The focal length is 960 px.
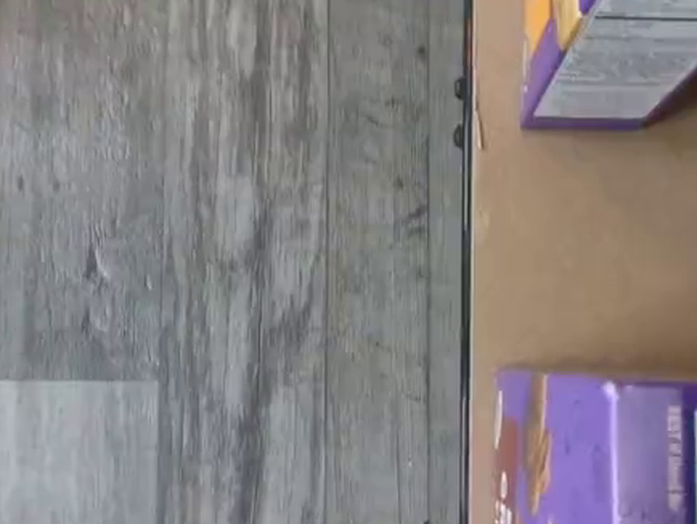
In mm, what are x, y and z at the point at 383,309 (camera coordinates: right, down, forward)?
(16, 22, 447)

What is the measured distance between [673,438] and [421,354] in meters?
0.275

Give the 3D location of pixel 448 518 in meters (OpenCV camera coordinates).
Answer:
(0.046, 0.117, 0.436)

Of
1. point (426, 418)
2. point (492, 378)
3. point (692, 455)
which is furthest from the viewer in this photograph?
point (426, 418)

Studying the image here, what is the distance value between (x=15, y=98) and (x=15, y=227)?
0.060 m

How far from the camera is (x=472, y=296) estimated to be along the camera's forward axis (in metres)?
0.379

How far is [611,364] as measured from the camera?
371 millimetres

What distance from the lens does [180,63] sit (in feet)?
1.517

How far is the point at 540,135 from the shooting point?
381 mm

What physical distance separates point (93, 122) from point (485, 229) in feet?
0.646

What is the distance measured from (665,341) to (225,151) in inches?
8.53

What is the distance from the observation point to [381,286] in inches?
17.65

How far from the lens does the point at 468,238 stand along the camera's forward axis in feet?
1.261

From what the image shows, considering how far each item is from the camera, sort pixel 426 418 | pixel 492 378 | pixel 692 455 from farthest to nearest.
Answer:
pixel 426 418
pixel 492 378
pixel 692 455

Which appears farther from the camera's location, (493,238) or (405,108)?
(405,108)

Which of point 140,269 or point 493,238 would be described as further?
point 140,269

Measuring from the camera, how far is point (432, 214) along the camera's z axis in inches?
17.72

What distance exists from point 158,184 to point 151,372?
0.284 feet

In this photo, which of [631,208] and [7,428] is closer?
[631,208]

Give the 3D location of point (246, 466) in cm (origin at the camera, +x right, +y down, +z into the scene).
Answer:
(-4.6, 9.3, 44.3)

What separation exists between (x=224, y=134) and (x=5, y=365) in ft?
0.474

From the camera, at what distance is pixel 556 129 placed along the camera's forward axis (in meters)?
0.380

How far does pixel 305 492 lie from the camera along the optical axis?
0.440 meters
